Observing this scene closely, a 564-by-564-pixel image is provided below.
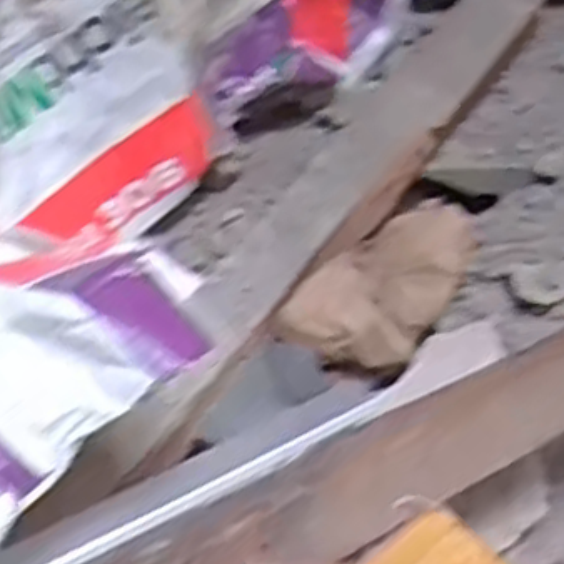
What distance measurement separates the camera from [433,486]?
485mm

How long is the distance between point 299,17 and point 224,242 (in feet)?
0.673

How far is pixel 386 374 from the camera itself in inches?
25.22

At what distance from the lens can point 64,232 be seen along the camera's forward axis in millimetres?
718

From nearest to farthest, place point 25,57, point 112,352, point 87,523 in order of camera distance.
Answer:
point 112,352, point 87,523, point 25,57

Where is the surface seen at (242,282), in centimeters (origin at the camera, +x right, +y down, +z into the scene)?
(-2.4, 0.0, 66.3)

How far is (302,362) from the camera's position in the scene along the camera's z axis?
0.668 meters

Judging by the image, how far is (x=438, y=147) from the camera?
775mm

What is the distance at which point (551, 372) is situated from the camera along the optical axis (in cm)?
51.0

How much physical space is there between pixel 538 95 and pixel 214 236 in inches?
11.13

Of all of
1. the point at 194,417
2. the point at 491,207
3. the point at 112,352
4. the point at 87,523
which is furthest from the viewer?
the point at 491,207

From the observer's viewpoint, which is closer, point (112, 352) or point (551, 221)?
point (112, 352)

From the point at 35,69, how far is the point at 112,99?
5.6 cm

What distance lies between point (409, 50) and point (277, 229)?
0.780ft

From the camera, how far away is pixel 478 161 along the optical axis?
77.2 centimetres

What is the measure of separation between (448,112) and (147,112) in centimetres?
22.0

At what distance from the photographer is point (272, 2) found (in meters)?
0.796

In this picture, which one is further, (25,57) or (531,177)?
(531,177)

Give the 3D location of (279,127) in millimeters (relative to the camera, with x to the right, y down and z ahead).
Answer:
(-2, -123, 854)

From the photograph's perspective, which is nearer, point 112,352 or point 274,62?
point 112,352

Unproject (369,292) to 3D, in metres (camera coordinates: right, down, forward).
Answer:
(0.052, 0.006, 0.636)

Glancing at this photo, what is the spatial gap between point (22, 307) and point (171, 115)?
0.296 meters

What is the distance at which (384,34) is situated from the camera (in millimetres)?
861
